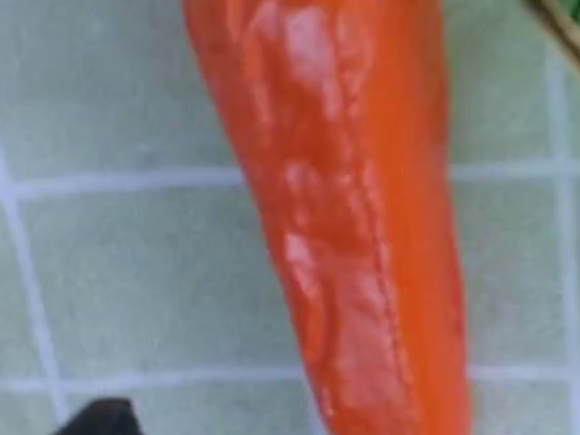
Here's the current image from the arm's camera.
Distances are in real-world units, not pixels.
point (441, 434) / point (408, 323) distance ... 2.6 centimeters
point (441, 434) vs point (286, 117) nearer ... point (286, 117)
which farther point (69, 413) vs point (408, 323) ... point (69, 413)
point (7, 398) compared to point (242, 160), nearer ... point (242, 160)
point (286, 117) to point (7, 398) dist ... 10.9 centimeters
